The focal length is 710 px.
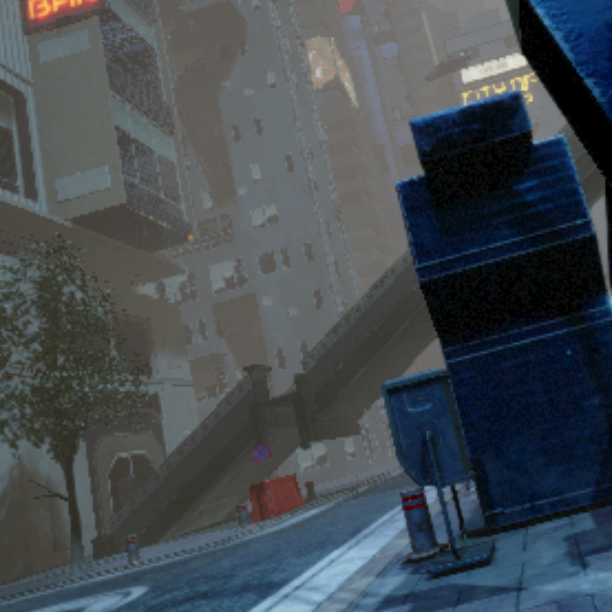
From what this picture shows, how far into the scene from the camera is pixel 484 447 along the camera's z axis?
22.0 feet

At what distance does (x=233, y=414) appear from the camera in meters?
22.0

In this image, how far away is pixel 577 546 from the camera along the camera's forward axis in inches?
197

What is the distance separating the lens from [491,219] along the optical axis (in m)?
6.50

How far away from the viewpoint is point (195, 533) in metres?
21.6

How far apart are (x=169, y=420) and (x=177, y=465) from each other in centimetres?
1137

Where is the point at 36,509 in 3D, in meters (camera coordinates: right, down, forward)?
(-7.87, 6.14, 24.66)

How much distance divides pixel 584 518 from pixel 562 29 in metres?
4.83

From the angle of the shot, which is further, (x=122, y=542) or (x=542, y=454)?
(x=122, y=542)

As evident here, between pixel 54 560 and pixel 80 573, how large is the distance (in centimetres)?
785

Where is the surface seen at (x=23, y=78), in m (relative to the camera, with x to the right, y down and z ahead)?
(-10.51, -9.00, 29.83)

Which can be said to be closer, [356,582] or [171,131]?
[356,582]

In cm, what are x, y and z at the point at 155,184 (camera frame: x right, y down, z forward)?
(-603, -537, 3215)

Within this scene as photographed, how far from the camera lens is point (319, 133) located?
52365 millimetres

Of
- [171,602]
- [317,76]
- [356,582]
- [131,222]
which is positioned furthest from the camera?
[317,76]

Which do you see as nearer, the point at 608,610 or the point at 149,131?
the point at 608,610

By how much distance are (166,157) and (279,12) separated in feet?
74.0

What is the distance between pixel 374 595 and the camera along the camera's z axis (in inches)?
217

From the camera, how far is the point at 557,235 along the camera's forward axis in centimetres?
627

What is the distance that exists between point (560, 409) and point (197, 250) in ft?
140

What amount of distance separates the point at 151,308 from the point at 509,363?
2910cm

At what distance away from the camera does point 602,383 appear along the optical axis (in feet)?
21.0

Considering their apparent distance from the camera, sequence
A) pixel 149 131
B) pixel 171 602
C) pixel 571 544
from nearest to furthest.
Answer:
pixel 571 544, pixel 171 602, pixel 149 131
